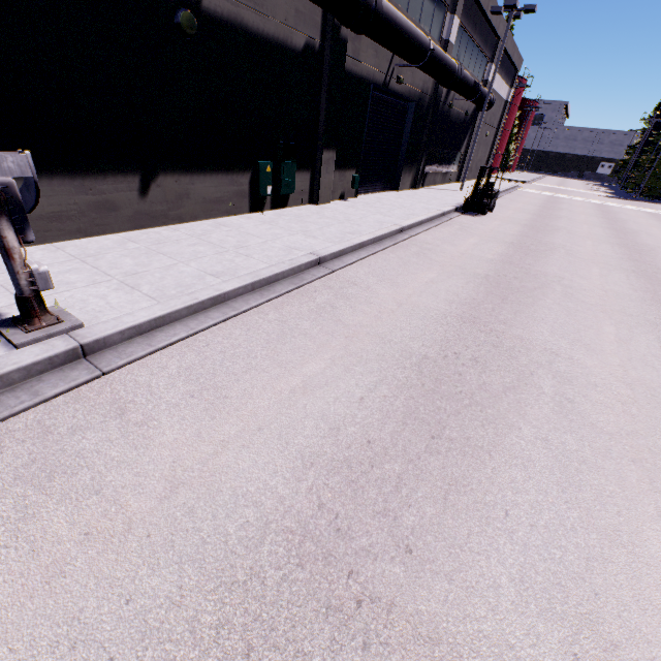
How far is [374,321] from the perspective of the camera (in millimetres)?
5836

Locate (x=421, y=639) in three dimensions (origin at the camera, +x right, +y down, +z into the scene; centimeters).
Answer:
(59, 201, 215)

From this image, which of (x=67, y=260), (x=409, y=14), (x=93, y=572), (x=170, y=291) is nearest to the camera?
(x=93, y=572)

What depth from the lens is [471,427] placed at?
3863mm

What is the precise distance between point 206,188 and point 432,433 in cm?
860

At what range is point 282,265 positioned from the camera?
6875 mm

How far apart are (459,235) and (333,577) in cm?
1238

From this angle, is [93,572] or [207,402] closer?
[93,572]

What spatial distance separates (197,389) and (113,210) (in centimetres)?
578

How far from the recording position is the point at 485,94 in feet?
73.9

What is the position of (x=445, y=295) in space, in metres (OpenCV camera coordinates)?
(2.52, -0.76, 7.23)

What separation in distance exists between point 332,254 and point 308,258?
90cm

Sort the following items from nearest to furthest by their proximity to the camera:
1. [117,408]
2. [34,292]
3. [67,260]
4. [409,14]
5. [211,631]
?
[211,631] → [117,408] → [34,292] → [67,260] → [409,14]

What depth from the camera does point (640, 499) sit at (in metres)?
3.27

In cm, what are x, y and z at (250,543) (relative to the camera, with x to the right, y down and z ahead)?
(-61, 163, 253)

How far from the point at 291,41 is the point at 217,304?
8.97m

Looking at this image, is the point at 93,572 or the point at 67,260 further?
the point at 67,260

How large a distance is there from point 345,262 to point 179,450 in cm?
602

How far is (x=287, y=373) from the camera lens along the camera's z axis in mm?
4336

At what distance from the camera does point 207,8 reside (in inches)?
292

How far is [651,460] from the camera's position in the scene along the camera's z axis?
373 cm

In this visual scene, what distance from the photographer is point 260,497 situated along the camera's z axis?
2.85 m

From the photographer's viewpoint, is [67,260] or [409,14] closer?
[67,260]
